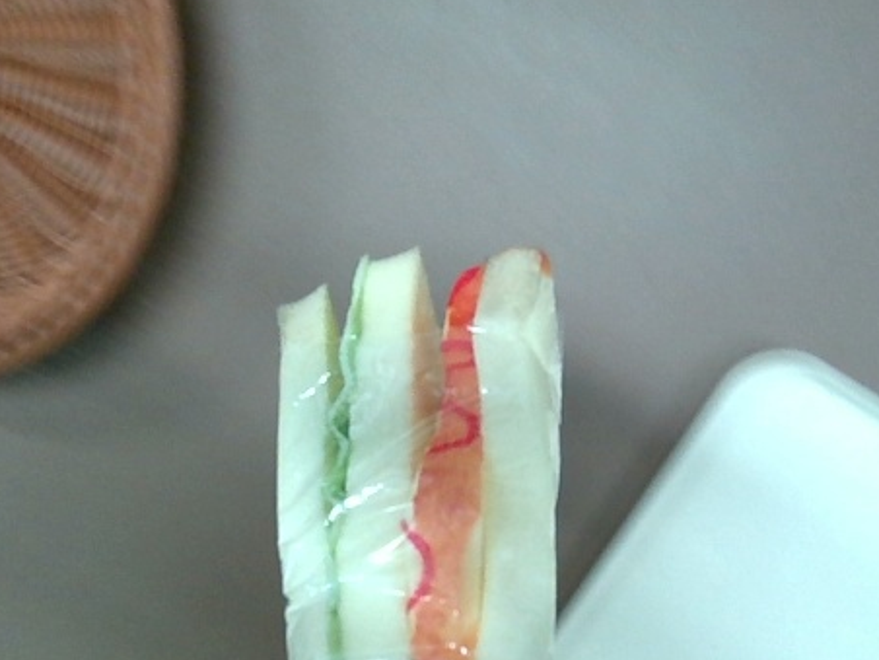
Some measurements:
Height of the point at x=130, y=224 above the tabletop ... 55 mm.
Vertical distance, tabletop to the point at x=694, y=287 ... 0 mm.
